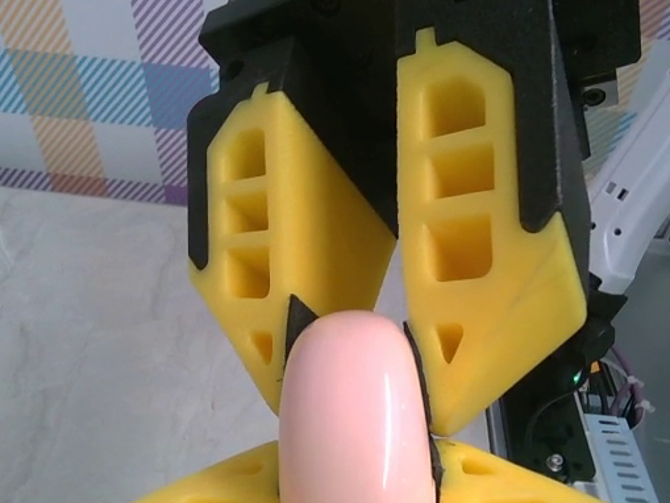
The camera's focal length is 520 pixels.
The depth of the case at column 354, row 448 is 6 cm.
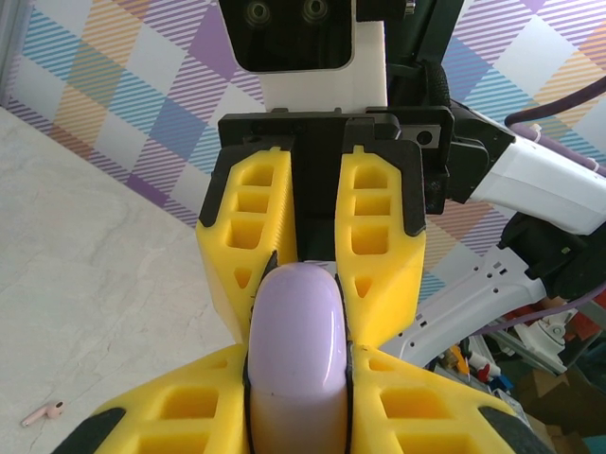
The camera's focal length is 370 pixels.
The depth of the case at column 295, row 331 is 7 cm.
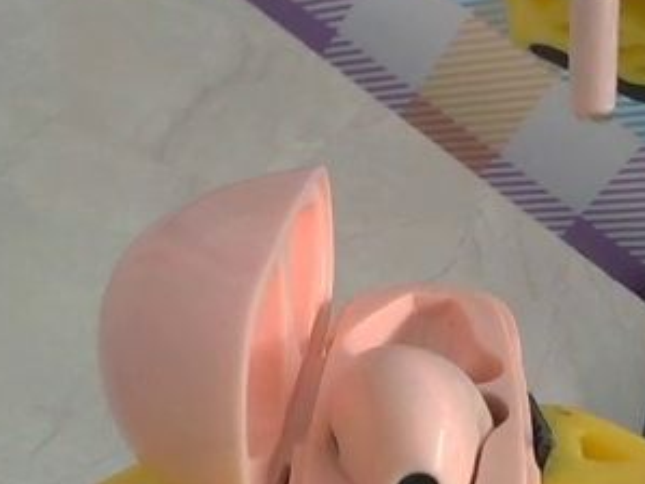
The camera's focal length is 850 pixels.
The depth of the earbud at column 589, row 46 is 10 cm.
